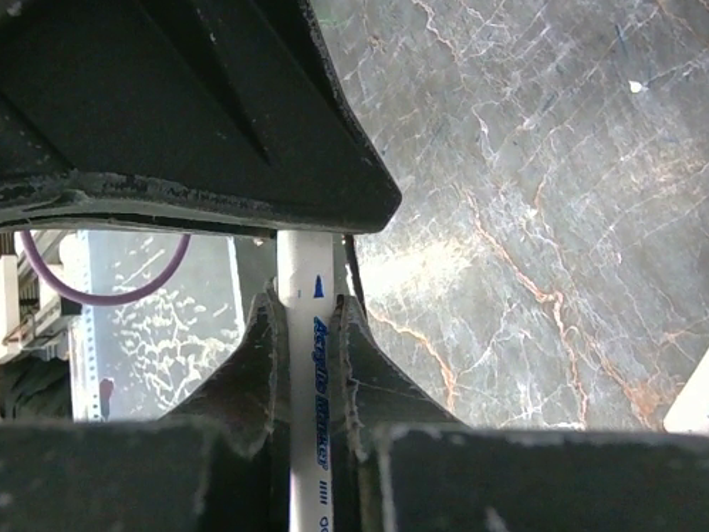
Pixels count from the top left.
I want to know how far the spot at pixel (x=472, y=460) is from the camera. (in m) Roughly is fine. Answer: 0.03 metres or so.
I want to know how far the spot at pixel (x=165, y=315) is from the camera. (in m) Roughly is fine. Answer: 0.52 metres or so.
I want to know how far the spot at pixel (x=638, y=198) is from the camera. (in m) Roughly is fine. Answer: 0.21 metres or so.
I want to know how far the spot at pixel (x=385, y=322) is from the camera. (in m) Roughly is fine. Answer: 0.31 metres or so.
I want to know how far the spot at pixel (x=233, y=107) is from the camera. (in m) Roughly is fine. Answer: 0.11 metres or so.
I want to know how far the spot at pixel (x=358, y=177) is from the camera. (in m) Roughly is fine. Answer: 0.13 metres or so.
